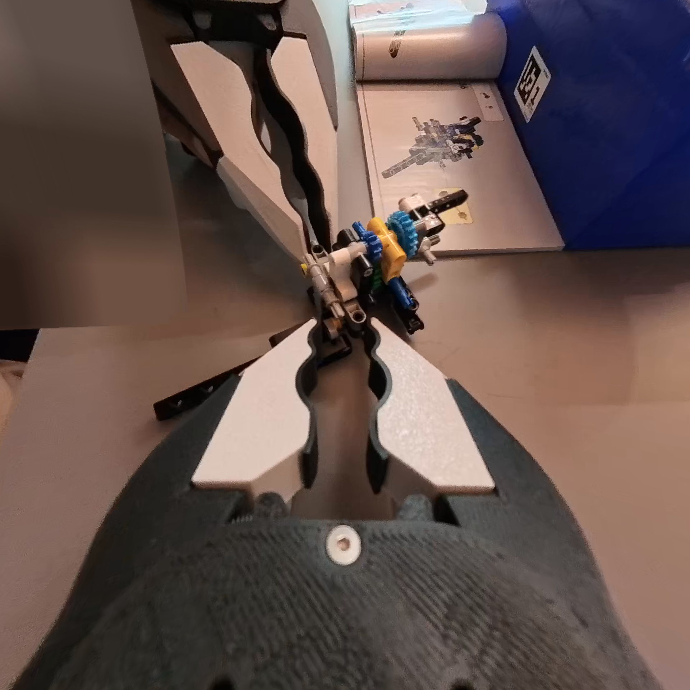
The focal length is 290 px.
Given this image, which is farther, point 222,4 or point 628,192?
point 628,192

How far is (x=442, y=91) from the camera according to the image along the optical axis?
26.0cm

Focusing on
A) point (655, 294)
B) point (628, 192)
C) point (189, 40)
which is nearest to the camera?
point (189, 40)

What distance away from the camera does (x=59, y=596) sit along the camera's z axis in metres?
0.124

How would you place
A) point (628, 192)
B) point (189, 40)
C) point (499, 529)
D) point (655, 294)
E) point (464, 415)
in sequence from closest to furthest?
point (499, 529) → point (464, 415) → point (189, 40) → point (628, 192) → point (655, 294)

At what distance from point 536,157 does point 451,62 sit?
116mm

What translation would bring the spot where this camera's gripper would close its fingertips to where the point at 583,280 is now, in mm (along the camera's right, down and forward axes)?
(158, -29, 40)

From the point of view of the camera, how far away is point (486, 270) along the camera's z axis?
0.636 ft

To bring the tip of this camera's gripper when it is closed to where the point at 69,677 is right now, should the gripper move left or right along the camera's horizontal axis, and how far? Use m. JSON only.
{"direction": "left", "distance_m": 0.036}

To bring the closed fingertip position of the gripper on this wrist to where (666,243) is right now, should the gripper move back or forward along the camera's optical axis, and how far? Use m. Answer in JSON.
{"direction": "forward", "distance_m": 0.044}

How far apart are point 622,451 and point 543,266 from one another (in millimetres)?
118

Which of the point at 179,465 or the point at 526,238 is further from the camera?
the point at 526,238

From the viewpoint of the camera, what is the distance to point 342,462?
0.148 m

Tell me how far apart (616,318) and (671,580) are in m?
0.136

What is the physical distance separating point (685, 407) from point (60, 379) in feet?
1.140

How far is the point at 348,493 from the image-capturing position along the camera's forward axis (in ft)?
0.468

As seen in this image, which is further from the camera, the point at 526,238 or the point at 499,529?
the point at 526,238

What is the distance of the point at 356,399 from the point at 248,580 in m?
0.117

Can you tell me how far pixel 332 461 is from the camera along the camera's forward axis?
0.148 m

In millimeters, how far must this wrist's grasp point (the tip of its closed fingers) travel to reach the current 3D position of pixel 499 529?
113

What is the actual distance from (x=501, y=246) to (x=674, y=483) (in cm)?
15.8

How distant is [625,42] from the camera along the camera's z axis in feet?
0.474

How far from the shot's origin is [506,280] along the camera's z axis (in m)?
0.191

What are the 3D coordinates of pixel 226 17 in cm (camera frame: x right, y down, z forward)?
(-5.2, -14.4, 12.7)

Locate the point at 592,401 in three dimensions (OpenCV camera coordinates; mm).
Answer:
(139, 32, 163)

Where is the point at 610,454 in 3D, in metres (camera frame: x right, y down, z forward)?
(0.140, 0.058, 0.152)

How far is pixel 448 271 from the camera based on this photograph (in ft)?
0.632
